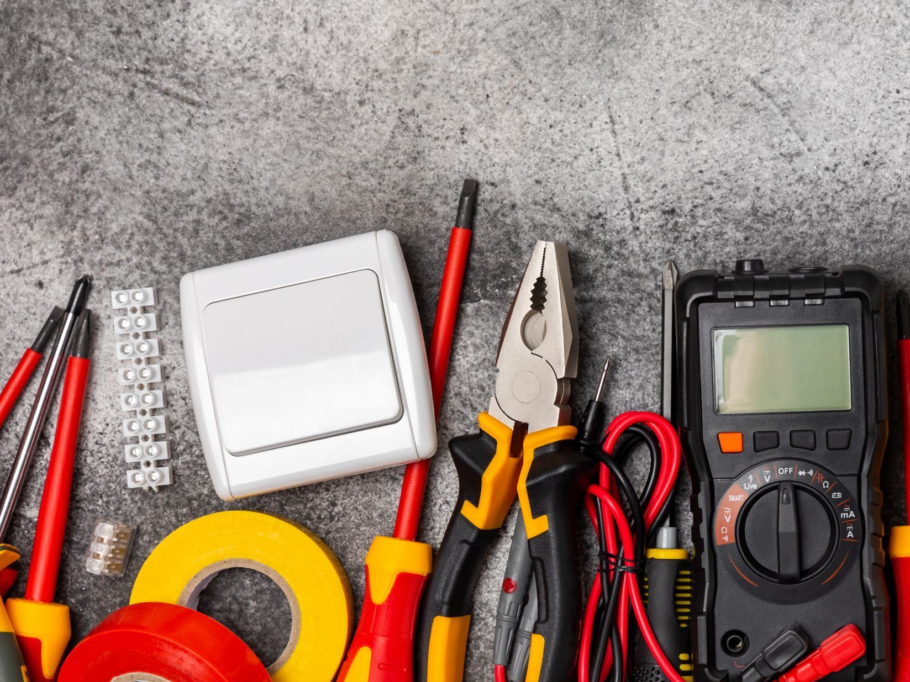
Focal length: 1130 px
Depth check: is the digital multimeter in front of the surface at 115,482 from the camera's point of view? Answer yes or no. -> yes
What is the distance between the camera and the tape roll core @ 262,569, in m? Leave out the unit. -> 0.43
Compute the norm of the vector from the digital multimeter @ 784,460 to the tape roll core @ 262,569. Report lengths in m. Leave out the unit. -> 0.20
Is the multimeter rotary dial more distant from the camera than 0.2 m? Answer yes or no. -> yes
Give me the depth of the surface at 68,96. Report lengths in m. Leave out the unit. -> 0.46
Is the surface at 749,179 less than 0.3 m away from where the picture was taken? Answer yes or no. -> no
